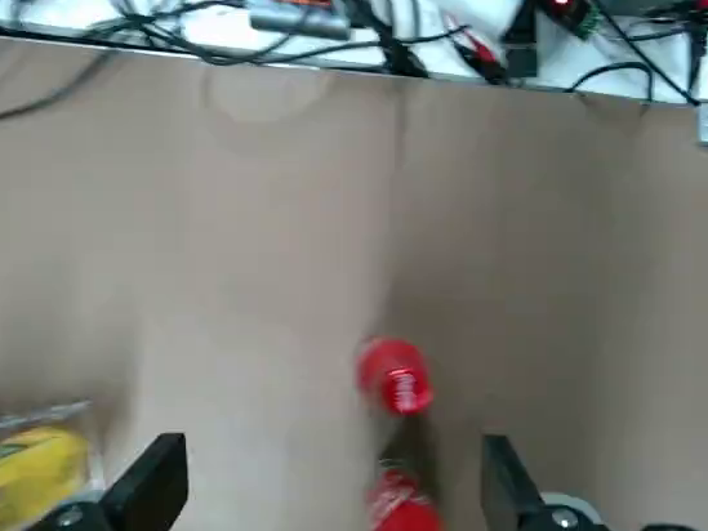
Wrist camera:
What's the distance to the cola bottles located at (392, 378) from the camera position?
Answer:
28.3 cm
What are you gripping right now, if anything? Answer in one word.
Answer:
Nothing
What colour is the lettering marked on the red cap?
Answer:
White
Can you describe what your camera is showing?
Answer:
Two red-topped items that look like bottles sit on a plain beige surface near two black gripper fingers, with a yellow item in clear packaging at the left and tangled black cables along the top.
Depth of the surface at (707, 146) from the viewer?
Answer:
48.7 cm
